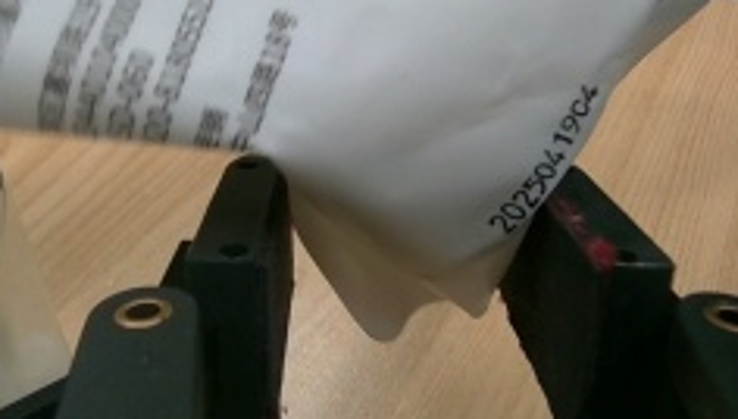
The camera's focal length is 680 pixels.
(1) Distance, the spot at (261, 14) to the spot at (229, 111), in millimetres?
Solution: 10 mm
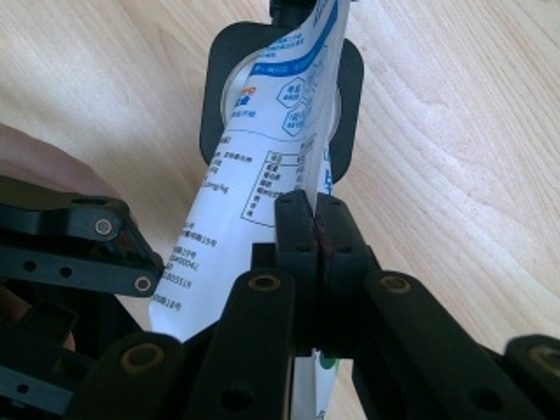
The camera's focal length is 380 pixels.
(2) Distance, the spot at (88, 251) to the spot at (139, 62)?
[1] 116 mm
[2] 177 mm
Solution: 2
